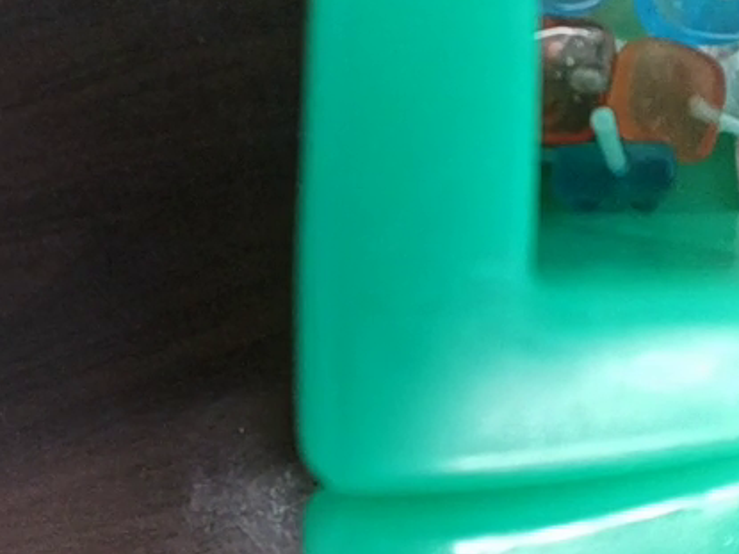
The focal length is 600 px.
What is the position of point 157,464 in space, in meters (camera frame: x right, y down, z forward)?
(-0.058, 0.051, 0.151)

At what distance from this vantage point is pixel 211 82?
142 mm

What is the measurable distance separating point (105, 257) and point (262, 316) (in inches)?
1.70

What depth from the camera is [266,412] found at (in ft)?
0.51

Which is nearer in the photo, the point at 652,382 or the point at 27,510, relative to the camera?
the point at 652,382

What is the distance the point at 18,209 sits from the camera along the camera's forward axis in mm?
136

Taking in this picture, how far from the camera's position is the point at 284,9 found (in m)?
0.14

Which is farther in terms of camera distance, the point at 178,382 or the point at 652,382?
the point at 178,382

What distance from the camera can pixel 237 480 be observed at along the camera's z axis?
156 mm

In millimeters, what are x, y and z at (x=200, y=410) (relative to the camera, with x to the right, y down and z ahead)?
(-45, 35, 152)

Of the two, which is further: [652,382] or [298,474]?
[298,474]

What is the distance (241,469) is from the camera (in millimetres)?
156

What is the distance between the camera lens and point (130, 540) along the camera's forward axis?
153 millimetres

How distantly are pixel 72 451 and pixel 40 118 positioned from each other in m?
0.09

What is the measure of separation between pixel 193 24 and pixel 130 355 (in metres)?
0.09

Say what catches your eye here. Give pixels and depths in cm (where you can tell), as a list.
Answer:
- lollipops [695,6]
- dark table [18,203]: 13.6 cm
- green bin [410,255]

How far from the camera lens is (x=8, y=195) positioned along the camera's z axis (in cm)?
13.5

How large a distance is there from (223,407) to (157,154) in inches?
2.66
